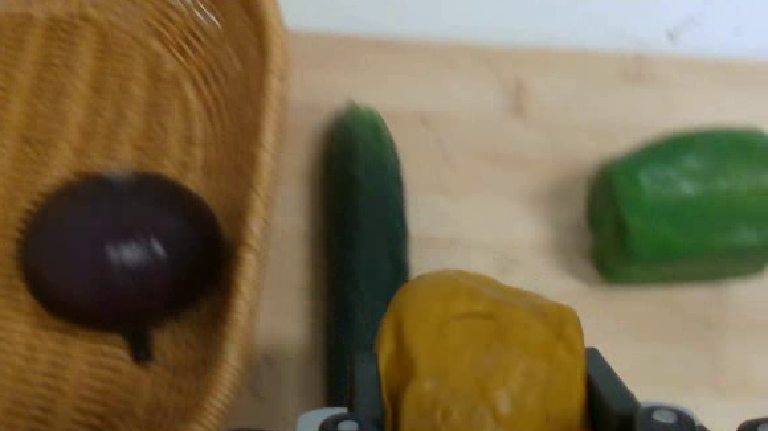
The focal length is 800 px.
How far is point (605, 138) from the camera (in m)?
0.420
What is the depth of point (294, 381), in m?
0.373
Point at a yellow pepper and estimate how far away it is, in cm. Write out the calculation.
Pixel: (483, 357)
Edges: (384, 399), (584, 388)
Apparent size = sqrt((584 - 384)^2 + (399 - 388)^2) = 200 px
Actual size ≈ 4.2 cm
Distance from the camera = focal length * actual size / apparent size = 800 * 4.2 / 200 = 16.8 cm
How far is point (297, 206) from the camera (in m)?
0.402
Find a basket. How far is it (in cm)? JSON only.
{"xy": [57, 82], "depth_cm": 41.5}
